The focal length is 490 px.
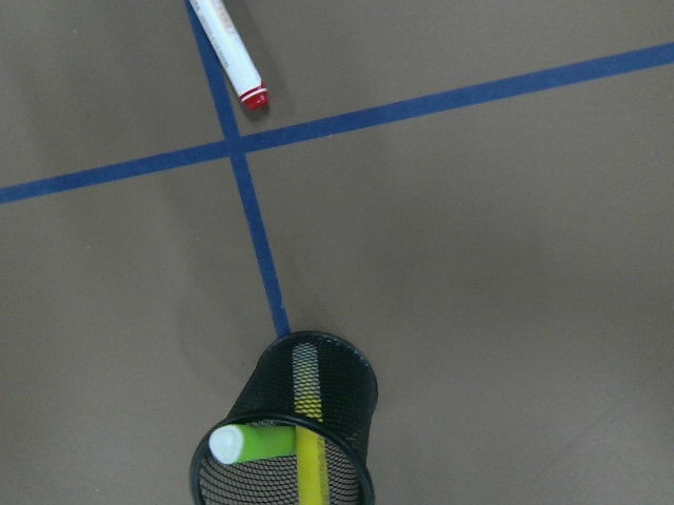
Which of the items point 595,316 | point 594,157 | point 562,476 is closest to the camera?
point 594,157

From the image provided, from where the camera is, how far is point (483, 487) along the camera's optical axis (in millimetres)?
330

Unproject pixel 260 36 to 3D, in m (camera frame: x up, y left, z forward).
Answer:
(0.120, 0.043, 0.272)

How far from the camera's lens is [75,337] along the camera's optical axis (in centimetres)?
34.5

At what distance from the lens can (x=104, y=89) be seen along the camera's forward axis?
0.961ft

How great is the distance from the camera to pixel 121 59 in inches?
11.27

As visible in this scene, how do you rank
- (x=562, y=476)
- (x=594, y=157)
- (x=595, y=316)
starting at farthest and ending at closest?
(x=562, y=476) > (x=595, y=316) > (x=594, y=157)

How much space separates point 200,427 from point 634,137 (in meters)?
0.331

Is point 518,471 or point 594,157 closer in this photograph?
point 594,157

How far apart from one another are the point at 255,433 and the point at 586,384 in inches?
8.04

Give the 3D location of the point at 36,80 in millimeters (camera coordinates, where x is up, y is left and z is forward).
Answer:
(105, 185, 298)

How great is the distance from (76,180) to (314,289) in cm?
16.8

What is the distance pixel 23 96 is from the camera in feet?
0.990

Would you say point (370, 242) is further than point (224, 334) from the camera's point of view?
No

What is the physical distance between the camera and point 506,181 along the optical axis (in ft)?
0.896

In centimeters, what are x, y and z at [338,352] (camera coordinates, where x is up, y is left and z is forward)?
(-6.4, -0.1, 30.3)

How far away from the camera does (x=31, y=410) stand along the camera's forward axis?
36.9 cm

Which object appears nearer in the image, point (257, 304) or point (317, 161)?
point (317, 161)

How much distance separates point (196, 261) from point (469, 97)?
193 mm

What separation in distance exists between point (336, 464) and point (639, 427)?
19.1cm

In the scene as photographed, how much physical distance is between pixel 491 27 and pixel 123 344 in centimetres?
30.6

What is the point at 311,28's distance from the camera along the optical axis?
267mm

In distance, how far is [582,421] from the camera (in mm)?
306
